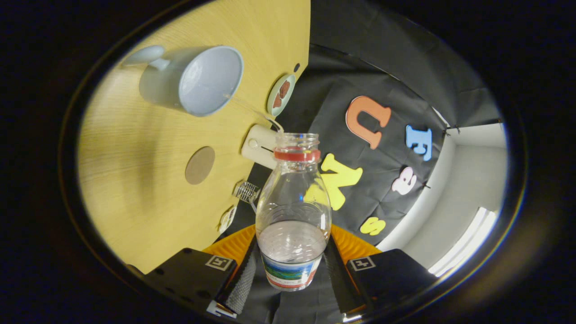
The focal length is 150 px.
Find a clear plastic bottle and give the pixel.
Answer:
[294, 202]

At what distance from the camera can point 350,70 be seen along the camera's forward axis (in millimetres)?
681

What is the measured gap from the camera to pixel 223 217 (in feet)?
2.22

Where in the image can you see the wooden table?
[135, 180]

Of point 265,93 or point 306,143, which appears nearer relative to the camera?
point 306,143

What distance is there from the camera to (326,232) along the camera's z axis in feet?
0.32

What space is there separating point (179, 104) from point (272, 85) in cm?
46.4

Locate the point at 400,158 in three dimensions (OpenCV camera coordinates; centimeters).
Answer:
(78.0, -7.5, 86.1)

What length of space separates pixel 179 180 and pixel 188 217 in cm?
18.1

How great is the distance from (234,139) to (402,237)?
1.94 meters

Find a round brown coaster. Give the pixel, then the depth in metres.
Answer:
(200, 165), 0.319 metres

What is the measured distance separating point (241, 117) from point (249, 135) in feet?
0.24

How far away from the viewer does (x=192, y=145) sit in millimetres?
257

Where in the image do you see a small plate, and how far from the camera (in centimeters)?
(281,95), 54.1 centimeters

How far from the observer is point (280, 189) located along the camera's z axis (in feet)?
0.31

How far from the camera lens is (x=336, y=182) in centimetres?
87.4

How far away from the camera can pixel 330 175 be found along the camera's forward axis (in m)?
0.86

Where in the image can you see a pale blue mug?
(194, 81)

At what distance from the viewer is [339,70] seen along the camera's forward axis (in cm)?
68.9

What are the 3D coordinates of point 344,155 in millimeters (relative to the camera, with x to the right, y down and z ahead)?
(308, -83, 835)
